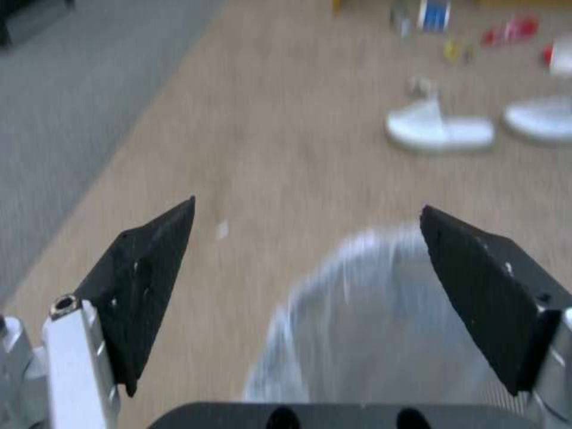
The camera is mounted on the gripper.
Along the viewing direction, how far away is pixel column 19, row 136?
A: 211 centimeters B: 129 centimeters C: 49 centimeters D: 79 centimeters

D

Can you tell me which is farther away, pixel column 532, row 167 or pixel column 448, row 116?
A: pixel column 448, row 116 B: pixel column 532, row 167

A

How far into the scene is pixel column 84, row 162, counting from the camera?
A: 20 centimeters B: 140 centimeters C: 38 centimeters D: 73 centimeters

D

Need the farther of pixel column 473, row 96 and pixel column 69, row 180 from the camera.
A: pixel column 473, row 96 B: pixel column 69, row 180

A

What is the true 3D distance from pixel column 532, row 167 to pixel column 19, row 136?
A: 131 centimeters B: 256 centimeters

A

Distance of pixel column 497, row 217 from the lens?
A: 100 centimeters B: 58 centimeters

B

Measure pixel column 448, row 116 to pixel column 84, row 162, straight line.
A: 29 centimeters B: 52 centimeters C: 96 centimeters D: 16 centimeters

C

